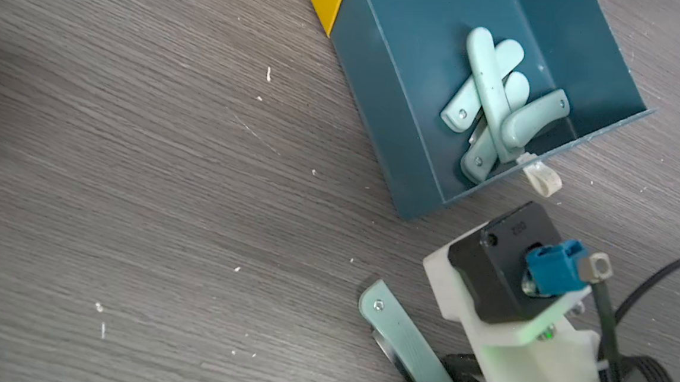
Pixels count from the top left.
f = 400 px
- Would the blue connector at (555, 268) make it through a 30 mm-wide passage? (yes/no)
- yes
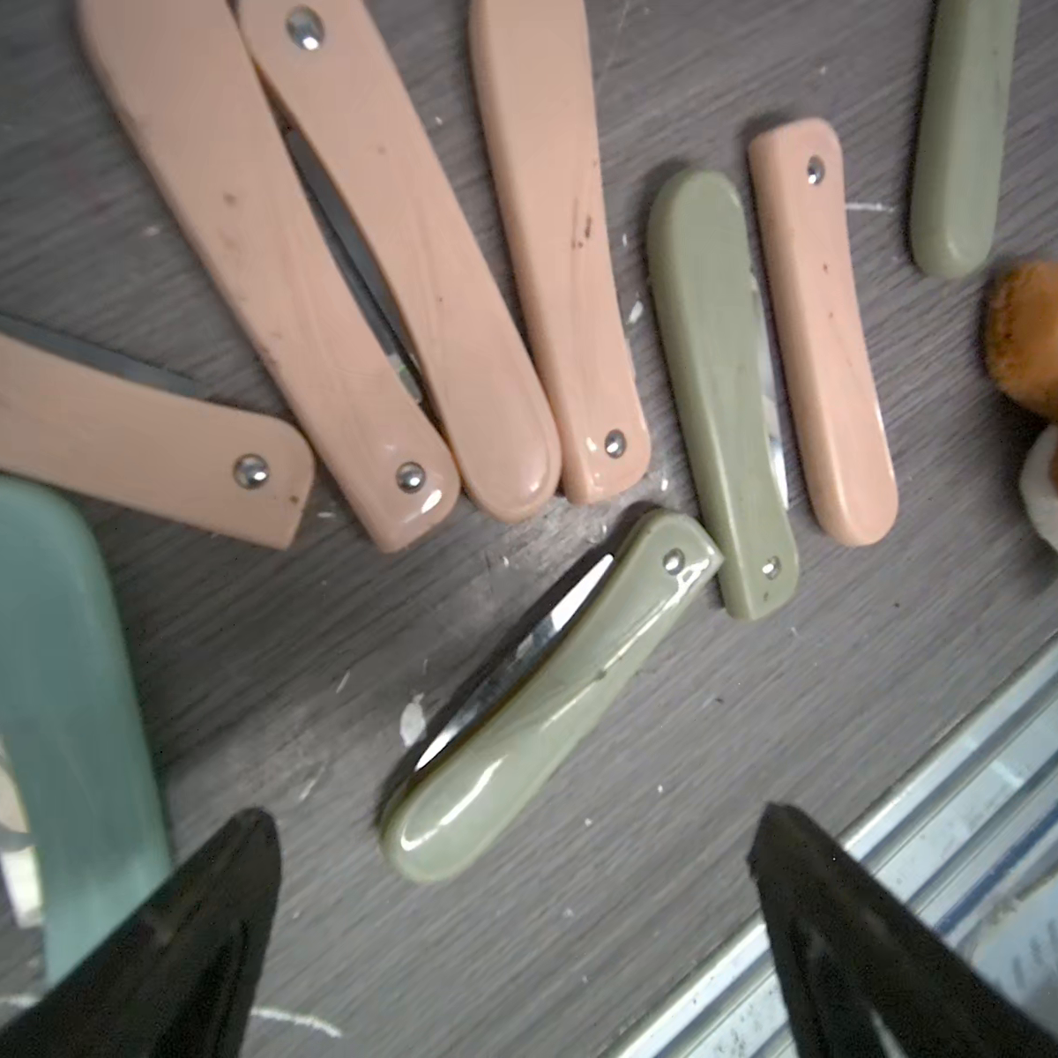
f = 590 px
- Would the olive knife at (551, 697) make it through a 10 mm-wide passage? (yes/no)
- no
